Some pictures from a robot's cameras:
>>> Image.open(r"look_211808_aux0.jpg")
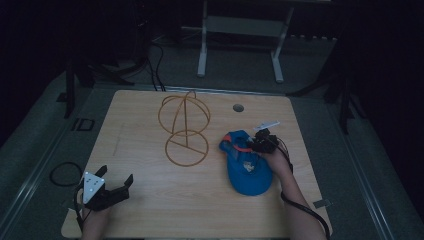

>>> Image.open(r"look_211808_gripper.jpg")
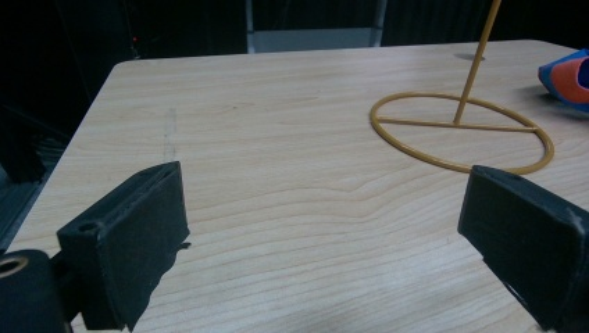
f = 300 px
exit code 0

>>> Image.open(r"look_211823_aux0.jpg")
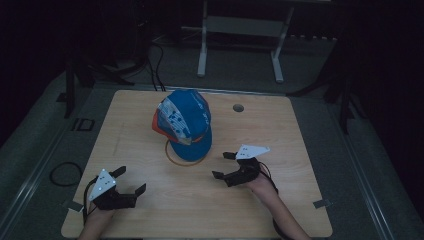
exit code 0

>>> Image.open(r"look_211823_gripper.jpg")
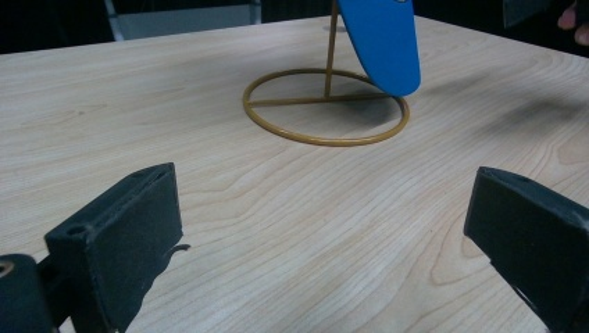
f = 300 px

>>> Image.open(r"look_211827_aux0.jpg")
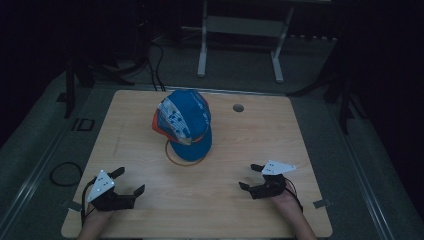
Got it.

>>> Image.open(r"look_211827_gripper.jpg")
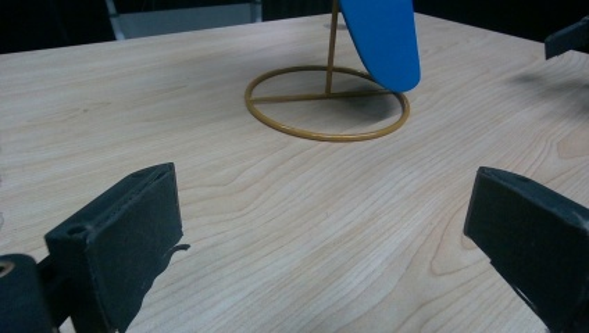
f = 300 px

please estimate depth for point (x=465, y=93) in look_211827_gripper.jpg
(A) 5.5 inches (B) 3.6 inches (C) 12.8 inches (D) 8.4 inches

C

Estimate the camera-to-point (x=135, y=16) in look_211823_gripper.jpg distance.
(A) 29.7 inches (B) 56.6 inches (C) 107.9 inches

B

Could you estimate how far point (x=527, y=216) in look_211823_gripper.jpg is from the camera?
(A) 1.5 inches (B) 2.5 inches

B

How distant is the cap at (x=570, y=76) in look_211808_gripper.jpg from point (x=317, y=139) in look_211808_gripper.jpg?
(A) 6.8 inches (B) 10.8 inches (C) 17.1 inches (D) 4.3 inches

B

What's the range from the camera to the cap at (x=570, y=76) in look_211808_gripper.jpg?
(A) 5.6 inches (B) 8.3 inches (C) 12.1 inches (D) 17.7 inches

C

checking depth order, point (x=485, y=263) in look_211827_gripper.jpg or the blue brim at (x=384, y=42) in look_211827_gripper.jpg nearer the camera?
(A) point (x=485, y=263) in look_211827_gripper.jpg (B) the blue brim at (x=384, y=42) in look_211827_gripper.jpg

A

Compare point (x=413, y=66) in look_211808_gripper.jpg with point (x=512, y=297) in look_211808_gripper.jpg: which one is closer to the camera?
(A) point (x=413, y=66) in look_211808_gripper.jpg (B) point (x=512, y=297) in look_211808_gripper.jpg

B

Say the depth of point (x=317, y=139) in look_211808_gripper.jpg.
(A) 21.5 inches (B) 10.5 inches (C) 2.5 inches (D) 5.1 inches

B

